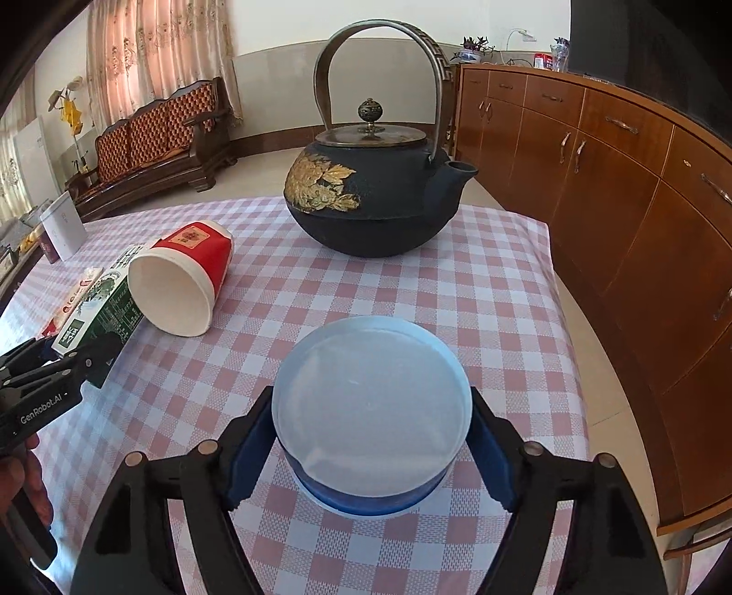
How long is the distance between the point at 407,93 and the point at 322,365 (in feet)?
8.157

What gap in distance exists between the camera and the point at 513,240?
248mm

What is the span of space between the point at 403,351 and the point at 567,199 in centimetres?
106.2

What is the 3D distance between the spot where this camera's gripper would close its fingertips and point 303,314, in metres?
0.086

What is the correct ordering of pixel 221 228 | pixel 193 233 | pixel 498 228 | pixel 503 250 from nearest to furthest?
1. pixel 193 233
2. pixel 221 228
3. pixel 503 250
4. pixel 498 228

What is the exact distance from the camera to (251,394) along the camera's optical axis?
150 mm

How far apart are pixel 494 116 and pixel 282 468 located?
5.378ft

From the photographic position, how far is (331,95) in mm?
1740

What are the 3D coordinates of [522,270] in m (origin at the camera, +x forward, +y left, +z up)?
(0.216, -0.132, 0.039)

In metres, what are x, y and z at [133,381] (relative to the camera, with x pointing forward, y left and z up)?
(0.153, 0.179, -0.049)

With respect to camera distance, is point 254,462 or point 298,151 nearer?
point 254,462

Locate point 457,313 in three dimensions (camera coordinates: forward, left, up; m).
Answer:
(0.186, -0.060, 0.001)

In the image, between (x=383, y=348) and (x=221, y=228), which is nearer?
(x=383, y=348)

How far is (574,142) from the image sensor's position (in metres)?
0.633

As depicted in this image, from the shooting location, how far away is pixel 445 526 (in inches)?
3.94

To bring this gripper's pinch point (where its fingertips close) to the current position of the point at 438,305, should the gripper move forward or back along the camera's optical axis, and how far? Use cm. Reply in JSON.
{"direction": "forward", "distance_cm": 6.3}

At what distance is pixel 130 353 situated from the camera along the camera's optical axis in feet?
0.556

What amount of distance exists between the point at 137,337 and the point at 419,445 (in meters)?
0.238

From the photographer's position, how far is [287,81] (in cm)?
159.8

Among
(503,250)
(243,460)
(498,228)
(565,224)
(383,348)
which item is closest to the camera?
(243,460)

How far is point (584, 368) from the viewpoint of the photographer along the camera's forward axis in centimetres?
64.2

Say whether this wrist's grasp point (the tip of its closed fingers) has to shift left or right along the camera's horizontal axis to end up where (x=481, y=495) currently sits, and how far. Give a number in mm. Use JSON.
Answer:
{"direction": "right", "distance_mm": 53}

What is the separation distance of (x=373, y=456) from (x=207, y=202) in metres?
0.418

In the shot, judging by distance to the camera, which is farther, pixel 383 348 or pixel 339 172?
pixel 339 172

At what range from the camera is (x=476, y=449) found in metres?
0.088

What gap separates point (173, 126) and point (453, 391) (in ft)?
8.923

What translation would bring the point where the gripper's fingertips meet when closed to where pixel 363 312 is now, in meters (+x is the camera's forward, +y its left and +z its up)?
(0.060, 0.005, 0.039)
